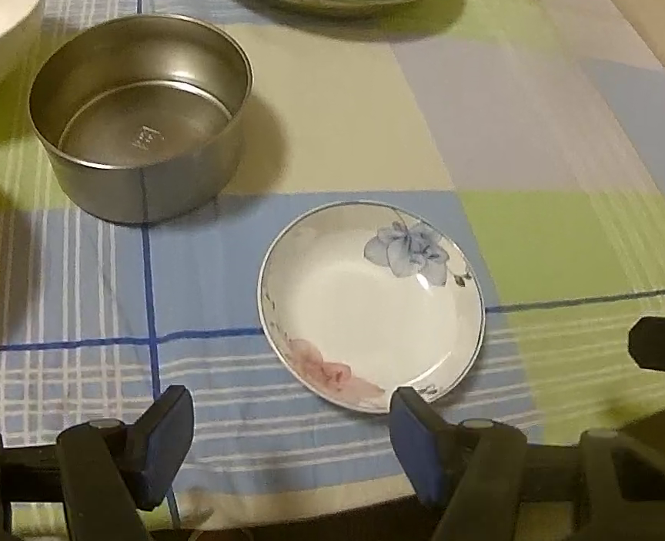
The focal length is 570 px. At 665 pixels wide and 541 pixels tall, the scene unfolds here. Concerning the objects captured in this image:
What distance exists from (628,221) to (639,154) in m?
0.075

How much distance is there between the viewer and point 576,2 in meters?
0.475

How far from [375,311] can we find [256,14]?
0.230 meters

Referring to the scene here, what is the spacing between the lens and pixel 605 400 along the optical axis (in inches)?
10.64

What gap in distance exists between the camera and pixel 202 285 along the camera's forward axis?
0.261 meters

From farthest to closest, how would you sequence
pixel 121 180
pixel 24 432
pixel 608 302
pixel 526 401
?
pixel 608 302, pixel 526 401, pixel 121 180, pixel 24 432

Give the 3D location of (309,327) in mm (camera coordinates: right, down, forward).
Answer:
(-10, 25, 254)

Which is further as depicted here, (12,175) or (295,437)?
(12,175)

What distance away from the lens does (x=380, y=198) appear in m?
0.305

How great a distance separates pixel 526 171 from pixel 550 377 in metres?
0.133

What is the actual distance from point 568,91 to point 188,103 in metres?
0.277

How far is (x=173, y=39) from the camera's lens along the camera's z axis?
0.957 feet

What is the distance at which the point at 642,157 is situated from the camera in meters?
0.375

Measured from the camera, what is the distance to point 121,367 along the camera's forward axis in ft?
0.769

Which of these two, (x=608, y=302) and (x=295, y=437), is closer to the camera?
(x=295, y=437)

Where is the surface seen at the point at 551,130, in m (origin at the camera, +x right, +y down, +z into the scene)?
(0.150, -0.094, 0.365)

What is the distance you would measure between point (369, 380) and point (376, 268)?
5.7cm

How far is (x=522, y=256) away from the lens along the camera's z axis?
0.305 m

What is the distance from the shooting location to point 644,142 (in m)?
0.386

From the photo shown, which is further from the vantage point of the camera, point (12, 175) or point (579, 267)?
point (579, 267)

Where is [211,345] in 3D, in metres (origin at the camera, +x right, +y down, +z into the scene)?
(-0.053, 0.033, 0.248)

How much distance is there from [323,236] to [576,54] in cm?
30.7

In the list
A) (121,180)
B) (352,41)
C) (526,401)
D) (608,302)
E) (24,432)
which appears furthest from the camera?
(352,41)
